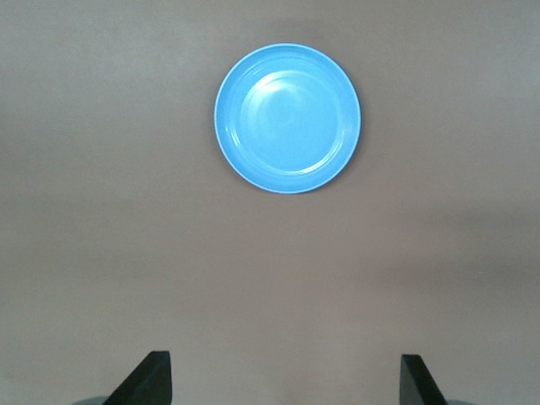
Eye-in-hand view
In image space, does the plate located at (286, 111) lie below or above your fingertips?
Above.
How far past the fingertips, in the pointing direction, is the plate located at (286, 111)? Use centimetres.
39.9 centimetres.
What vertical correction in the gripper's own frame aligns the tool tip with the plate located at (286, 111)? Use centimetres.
Up: 16.4 centimetres.
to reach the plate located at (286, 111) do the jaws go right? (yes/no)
No.
